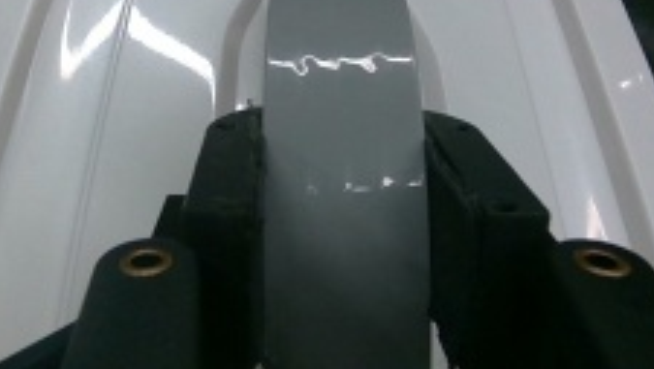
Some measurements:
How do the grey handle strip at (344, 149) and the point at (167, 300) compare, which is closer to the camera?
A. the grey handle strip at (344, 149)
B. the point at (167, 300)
B
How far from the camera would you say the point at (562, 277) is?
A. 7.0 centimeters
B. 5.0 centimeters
A
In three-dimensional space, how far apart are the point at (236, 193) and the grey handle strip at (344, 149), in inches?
0.9 inches
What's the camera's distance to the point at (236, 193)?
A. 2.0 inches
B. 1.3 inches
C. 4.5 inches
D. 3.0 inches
D
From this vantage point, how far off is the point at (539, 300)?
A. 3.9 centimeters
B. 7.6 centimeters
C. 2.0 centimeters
B
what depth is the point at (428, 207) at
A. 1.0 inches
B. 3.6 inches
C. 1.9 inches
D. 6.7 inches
B
